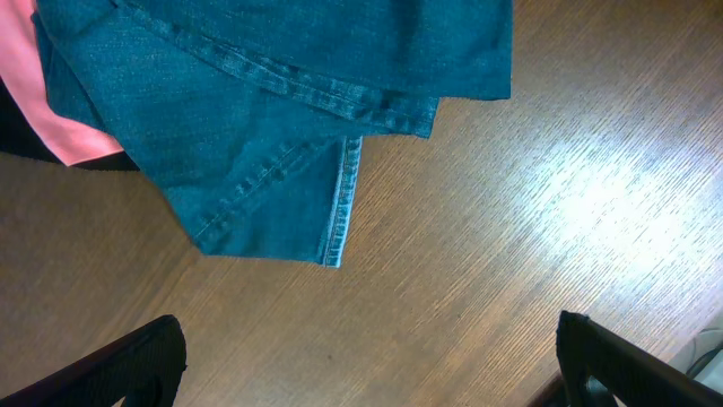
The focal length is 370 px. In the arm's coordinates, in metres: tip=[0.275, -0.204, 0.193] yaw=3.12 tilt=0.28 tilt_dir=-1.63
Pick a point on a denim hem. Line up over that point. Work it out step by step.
Denim hem: pixel (340, 219)
Going straight down, the gripper lands at: (357, 208)
Error right in the image ≈ -0.013 m
Error up in the image ≈ -0.007 m
Image right, in the arm's axes = (cos(yaw), sin(yaw)) = (cos(3.12), sin(3.12)) = (-1.000, 0.022)
Image up, in the arm's axes = (-sin(yaw), cos(yaw)) = (-0.022, -1.000)
Move = error right × image right + error up × image up = -0.013 × (-1.000, 0.022) + (-0.007) × (-0.022, -1.000) = (0.013, 0.007) m
Target = tip + move = (0.275, -0.204) + (0.013, 0.007) = (0.288, -0.197) m
Length of the move = √(0.013² + 0.007²) = 0.015 m
Already lined up (within 0.02 m)? 0.015 < 0.02, so yes
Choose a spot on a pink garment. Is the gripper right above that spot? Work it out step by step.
Pink garment: pixel (79, 145)
Going straight down, the gripper lands at: (357, 208)
Error right in the image ≈ -0.181 m
Error up in the image ≈ 0.049 m
Image right, in the arm's axes = (cos(yaw), sin(yaw)) = (cos(3.12), sin(3.12)) = (-1.000, 0.022)
Image up, in the arm's axes = (-sin(yaw), cos(yaw)) = (-0.022, -1.000)
Move = error right × image right + error up × image up = -0.181 × (-1.000, 0.022) + 0.049 × (-0.022, -1.000) = (0.180, -0.053) m
Target = tip + move = (0.275, -0.204) + (0.180, -0.053) = (0.455, -0.257) m
Length of the move = √(0.180² + (-0.053)²) = 0.188 m
Lined up (within 0.02 m)? 0.188 ≥ 0.02, so no
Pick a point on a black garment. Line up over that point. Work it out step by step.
Black garment: pixel (20, 143)
Going straight down, the gripper lands at: (357, 208)
Error right in the image ≈ -0.219 m
Error up in the image ≈ 0.050 m
Image right, in the arm's axes = (cos(yaw), sin(yaw)) = (cos(3.12), sin(3.12)) = (-1.000, 0.022)
Image up, in the arm's axes = (-sin(yaw), cos(yaw)) = (-0.022, -1.000)
Move = error right × image right + error up × image up = -0.219 × (-1.000, 0.022) + 0.050 × (-0.022, -1.000) = (0.218, -0.055) m
Target = tip + move = (0.275, -0.204) + (0.218, -0.055) = (0.493, -0.259) m
Length of the move = √(0.218² + (-0.055)²) = 0.225 m
Already lined up (within 0.02 m)? 0.225 ≥ 0.02, so no
